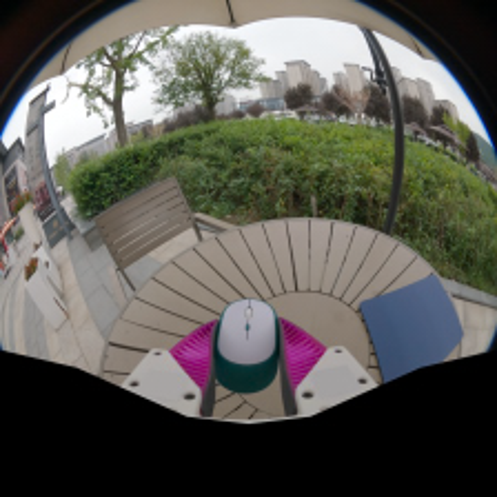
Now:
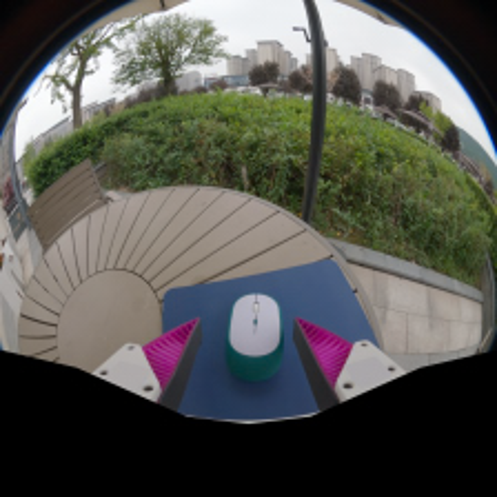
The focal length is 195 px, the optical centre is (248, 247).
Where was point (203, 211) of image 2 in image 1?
[350, 242]
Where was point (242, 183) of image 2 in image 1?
[311, 211]
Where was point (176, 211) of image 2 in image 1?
[327, 241]
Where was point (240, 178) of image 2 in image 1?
[309, 207]
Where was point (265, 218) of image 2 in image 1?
[392, 249]
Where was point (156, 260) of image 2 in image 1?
[336, 281]
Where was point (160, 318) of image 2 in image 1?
[362, 321]
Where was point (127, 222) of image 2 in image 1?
[282, 248]
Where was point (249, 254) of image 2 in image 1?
[395, 274]
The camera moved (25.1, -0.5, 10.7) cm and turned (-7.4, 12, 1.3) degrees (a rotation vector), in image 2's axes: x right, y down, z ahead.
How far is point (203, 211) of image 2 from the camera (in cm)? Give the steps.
Same point in image 1: (350, 242)
Lens distortion: too large to triangulate
Estimated depth ≈ 38.0 cm
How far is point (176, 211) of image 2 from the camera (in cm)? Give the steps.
Same point in image 1: (327, 241)
Lens distortion: too large to triangulate
Estimated depth ≈ 38.5 cm
